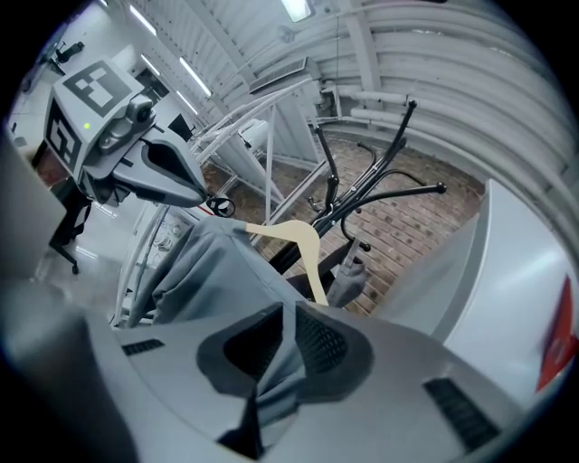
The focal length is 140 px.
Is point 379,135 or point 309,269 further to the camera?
point 379,135

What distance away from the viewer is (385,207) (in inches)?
29.67

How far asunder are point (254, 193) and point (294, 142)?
0.629 m

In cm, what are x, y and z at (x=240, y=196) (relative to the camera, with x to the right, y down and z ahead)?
(-55.0, -38.1, 142.5)

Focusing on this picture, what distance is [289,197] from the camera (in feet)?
3.167

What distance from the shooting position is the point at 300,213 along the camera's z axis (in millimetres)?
1001

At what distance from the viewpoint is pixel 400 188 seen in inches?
29.92

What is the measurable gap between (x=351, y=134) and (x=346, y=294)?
1584mm

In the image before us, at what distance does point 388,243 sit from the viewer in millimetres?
665

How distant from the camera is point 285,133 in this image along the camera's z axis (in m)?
0.953

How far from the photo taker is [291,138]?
0.966 meters

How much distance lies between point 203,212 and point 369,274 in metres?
0.976

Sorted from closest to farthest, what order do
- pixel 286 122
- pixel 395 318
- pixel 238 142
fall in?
pixel 395 318 → pixel 238 142 → pixel 286 122

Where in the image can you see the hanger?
(298, 241)

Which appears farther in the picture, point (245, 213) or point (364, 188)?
point (245, 213)

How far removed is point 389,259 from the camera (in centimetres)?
63.2

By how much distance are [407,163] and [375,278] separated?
93.4 cm

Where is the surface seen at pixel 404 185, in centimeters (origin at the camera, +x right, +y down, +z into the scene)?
(78.5, -31.3, 75.1)
